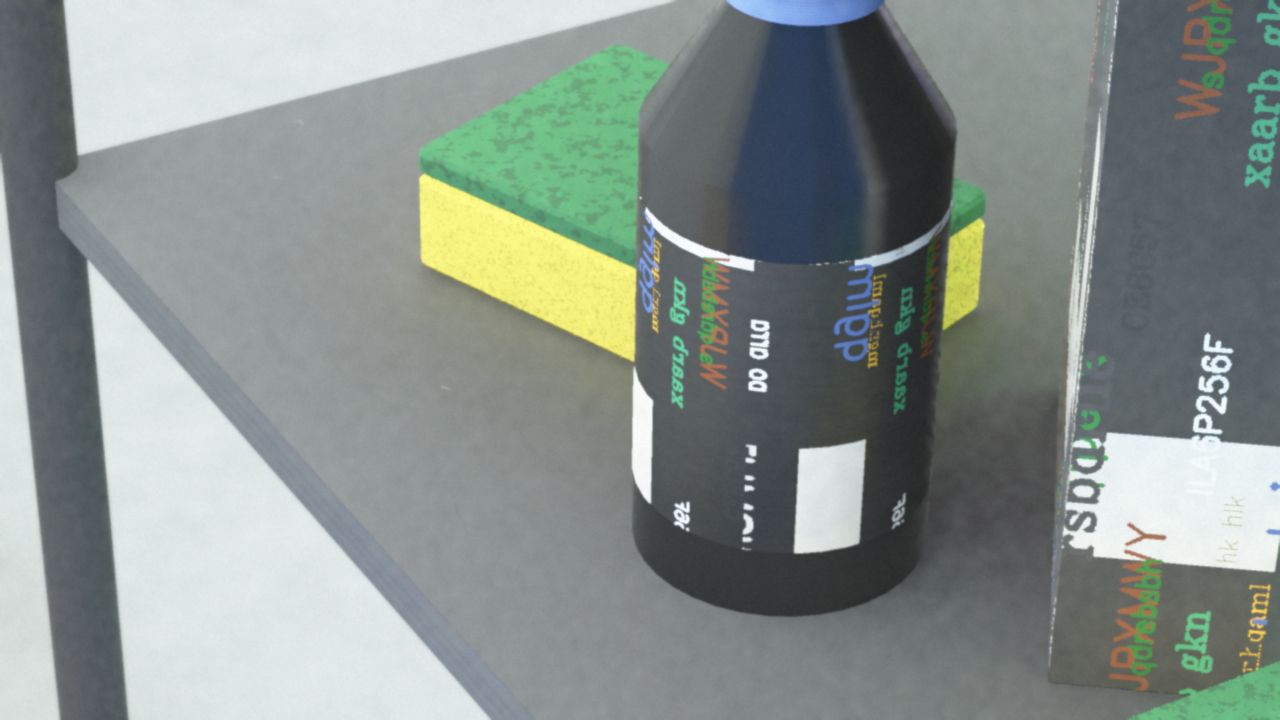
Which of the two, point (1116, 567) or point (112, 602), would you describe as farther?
point (112, 602)

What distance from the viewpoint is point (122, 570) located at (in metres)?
2.220

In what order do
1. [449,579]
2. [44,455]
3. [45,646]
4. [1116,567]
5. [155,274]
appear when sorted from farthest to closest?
[45,646] → [44,455] → [155,274] → [449,579] → [1116,567]

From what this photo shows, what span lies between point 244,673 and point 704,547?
154.5cm

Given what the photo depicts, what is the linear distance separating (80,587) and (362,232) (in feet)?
0.458

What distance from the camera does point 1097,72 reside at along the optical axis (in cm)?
60.4

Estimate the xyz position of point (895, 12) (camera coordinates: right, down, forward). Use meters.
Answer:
(0.065, -0.088, 0.832)

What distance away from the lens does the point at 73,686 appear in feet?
2.734

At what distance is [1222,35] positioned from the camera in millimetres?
528

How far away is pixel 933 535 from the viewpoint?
64.2cm

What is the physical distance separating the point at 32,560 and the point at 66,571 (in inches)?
56.81

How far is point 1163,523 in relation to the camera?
1.904 feet

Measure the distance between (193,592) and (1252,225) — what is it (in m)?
1.712

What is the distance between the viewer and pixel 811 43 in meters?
0.569

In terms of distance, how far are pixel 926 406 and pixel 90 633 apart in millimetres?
292

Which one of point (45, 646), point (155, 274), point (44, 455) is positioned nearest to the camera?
point (155, 274)

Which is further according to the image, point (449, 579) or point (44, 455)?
point (44, 455)

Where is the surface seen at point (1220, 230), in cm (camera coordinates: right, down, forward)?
(9.7, -2.2, 54.7)

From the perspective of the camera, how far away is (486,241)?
70.5 centimetres

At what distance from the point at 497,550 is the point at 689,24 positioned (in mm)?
229

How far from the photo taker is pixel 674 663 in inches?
23.89

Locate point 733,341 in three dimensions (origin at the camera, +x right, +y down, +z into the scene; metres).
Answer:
(0.017, -0.003, 0.588)
